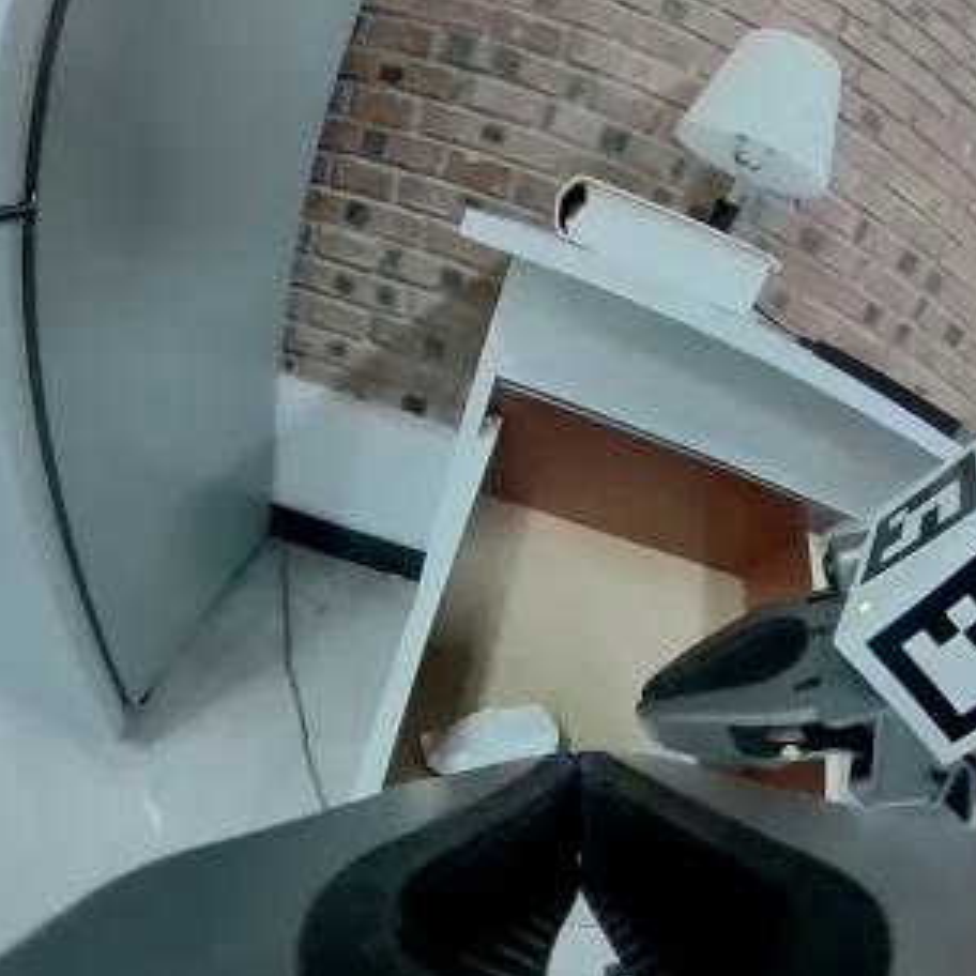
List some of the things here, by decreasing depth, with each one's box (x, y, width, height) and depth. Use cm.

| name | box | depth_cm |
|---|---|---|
| white table lamp | [677, 29, 164, 202] | 44.4 |
| white nightstand | [353, 212, 604, 581] | 37.5 |

